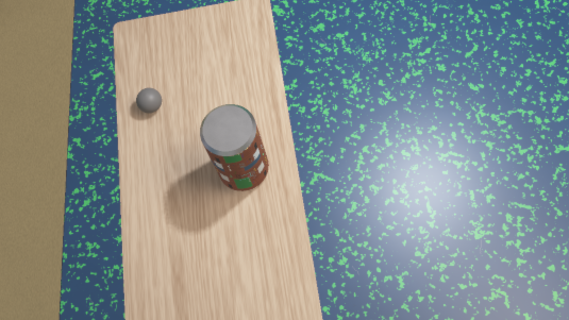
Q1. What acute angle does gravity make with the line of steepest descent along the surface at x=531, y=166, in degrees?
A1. 90

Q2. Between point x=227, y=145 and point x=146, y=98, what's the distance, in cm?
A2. 19.2

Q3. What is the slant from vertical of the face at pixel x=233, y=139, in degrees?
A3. 90

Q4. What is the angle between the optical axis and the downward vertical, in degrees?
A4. 23

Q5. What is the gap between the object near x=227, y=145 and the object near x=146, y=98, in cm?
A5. 11.1

